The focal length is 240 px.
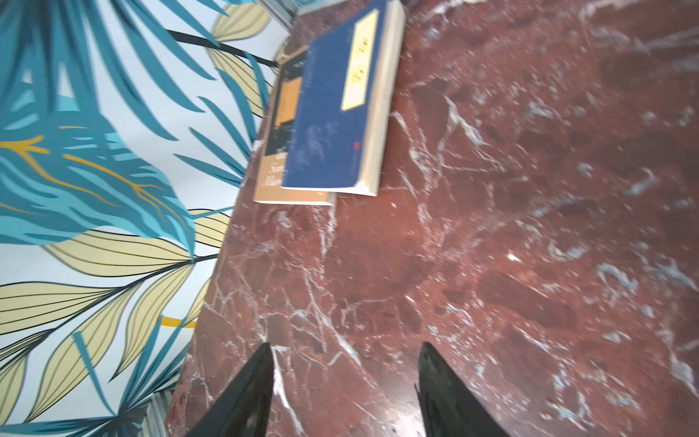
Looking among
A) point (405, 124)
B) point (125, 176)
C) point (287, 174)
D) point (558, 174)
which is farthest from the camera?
point (125, 176)

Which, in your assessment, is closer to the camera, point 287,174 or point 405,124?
point 405,124

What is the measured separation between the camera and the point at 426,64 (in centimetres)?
23.9

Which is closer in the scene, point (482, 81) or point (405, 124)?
point (482, 81)

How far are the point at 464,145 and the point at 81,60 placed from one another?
453 mm

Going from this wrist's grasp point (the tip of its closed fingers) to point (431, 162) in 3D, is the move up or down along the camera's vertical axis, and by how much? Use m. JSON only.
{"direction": "up", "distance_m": 0.095}

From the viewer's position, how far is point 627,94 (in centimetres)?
15.0

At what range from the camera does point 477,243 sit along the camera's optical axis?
0.19 metres

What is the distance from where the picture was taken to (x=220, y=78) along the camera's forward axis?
41.6 centimetres

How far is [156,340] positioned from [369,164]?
51.5cm

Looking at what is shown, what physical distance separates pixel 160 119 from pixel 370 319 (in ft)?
1.33

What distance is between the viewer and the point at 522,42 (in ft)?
0.62

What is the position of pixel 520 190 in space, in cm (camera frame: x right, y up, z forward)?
(12.7, 1.6, 17.4)

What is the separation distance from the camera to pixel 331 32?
29.8 centimetres

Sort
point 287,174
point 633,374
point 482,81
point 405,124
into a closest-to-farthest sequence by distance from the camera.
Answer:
1. point 633,374
2. point 482,81
3. point 405,124
4. point 287,174

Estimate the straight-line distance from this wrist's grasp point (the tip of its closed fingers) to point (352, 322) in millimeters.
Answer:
153

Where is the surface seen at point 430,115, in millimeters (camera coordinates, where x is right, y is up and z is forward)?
(81, 86, 228)

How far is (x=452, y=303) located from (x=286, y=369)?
205mm

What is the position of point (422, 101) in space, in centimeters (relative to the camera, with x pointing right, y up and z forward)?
(7.6, 10.1, 23.5)

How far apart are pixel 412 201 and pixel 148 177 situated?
40.1 cm

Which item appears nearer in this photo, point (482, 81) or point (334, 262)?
point (482, 81)

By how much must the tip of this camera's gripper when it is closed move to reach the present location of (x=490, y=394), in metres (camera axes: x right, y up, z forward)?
(0.099, -0.063, 0.070)

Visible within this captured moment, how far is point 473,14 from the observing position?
0.717ft

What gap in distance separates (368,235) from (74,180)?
1.301 feet

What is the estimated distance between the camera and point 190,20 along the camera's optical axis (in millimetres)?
367

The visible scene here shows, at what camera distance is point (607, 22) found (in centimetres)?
16.1

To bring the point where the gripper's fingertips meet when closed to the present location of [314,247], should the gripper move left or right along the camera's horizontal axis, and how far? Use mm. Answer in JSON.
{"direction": "left", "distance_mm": 35}
